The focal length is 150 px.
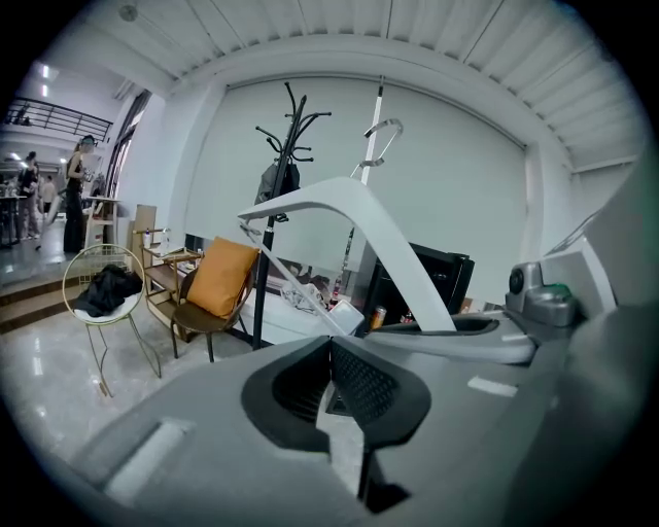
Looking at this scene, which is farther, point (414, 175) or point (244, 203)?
point (244, 203)

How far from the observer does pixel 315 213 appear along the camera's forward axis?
115.7 cm

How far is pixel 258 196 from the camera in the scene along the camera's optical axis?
0.759 meters

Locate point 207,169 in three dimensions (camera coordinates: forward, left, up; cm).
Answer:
(122.6, 127.1, 97.1)

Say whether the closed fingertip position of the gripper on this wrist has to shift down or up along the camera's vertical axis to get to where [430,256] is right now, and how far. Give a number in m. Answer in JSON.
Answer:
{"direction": "up", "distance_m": 0.076}

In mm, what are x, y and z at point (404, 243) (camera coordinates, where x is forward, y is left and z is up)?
(113, -57, 15)

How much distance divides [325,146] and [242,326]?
1.594 meters

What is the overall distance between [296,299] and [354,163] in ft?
3.812

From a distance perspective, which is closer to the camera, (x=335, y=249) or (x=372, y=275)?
(x=372, y=275)

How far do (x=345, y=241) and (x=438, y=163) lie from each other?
1.046 metres

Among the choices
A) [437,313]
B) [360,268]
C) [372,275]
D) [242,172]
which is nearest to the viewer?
[437,313]

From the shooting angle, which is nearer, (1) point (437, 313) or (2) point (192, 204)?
(1) point (437, 313)

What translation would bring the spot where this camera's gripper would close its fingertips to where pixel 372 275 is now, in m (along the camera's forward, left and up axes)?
(0.495, -0.162, 0.001)

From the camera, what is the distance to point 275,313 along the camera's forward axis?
43.75 inches

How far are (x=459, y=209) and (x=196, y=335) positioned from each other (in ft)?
8.228

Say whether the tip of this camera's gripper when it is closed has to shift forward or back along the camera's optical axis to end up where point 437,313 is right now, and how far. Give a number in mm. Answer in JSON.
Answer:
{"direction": "back", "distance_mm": 22}

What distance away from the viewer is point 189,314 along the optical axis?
75.2cm

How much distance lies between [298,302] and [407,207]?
1.135 metres

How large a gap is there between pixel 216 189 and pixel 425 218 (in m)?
1.906

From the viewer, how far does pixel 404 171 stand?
1.050m

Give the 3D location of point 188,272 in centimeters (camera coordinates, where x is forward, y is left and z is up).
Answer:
(123.8, 140.4, -10.0)

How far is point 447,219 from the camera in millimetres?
1069

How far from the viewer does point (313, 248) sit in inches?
47.07

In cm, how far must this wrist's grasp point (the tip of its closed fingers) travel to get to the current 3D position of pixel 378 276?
51.8

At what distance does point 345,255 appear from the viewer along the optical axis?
117.6 cm

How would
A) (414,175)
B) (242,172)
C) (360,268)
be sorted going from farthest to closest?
1. (242,172)
2. (414,175)
3. (360,268)

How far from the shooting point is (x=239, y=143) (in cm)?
116.4
